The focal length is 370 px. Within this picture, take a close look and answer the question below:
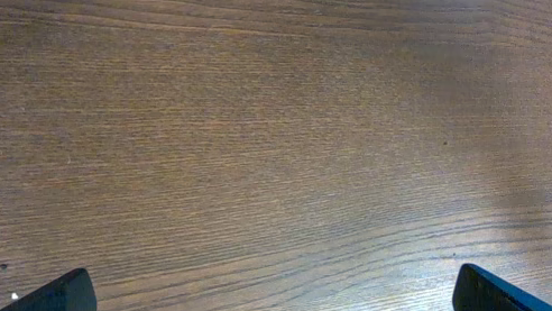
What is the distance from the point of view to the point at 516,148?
286 millimetres

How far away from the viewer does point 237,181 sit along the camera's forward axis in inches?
8.74

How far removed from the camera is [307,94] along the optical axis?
0.768 ft

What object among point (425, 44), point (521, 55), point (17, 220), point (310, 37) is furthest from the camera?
point (521, 55)

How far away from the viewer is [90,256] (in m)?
0.199

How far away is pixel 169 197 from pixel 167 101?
5.5 centimetres

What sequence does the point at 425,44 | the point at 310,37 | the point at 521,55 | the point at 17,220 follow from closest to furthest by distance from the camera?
the point at 17,220
the point at 310,37
the point at 425,44
the point at 521,55

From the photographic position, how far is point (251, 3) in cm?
22.3

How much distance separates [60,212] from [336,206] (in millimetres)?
163

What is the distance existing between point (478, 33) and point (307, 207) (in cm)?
18.6

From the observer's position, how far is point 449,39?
26.5cm

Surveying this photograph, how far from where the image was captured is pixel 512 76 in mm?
283

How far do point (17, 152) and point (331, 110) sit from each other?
181 mm

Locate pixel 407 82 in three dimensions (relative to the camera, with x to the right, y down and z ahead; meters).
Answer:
(0.093, -0.051, 0.256)

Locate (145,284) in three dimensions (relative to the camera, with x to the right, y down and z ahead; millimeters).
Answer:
(-75, 74, 208)

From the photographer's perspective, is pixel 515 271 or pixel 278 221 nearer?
pixel 278 221

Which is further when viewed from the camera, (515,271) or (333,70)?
(515,271)

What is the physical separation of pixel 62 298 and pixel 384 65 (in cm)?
22.8

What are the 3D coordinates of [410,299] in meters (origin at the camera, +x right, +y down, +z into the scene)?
(0.097, 0.103, 0.260)

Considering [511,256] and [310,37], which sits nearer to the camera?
[310,37]

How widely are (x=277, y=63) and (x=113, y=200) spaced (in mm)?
126

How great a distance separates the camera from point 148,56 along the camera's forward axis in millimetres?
206

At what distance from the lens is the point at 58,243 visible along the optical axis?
0.195 m
